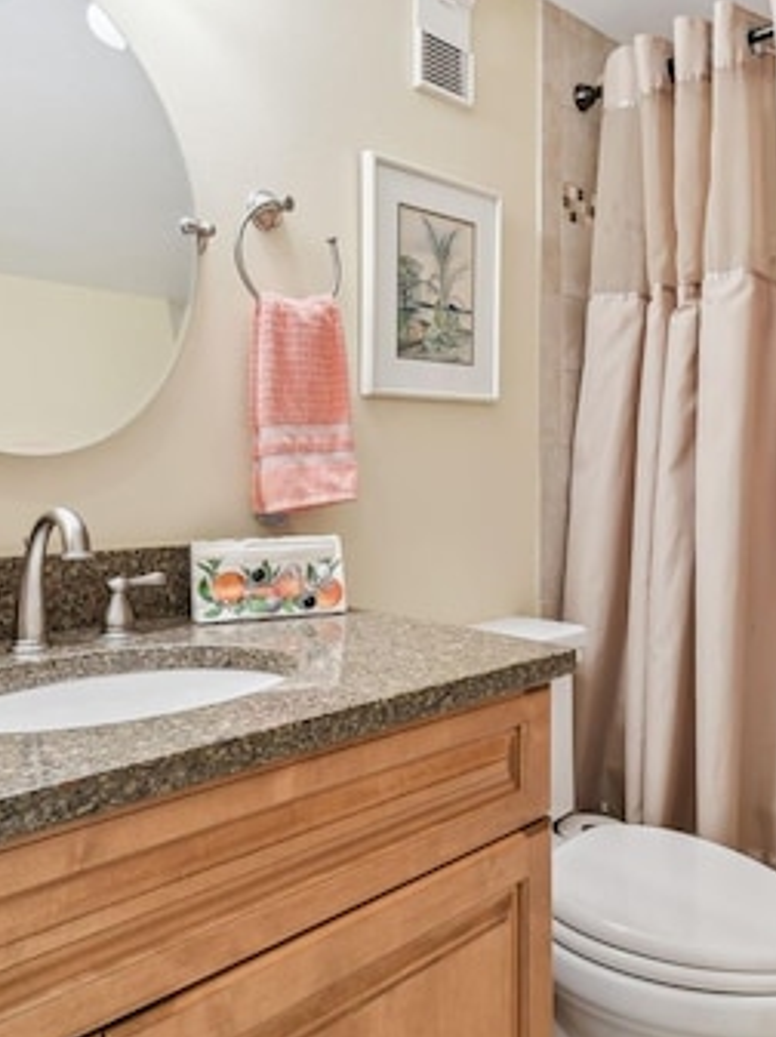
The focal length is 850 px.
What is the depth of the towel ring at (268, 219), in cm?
136.7
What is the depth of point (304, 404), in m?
1.375
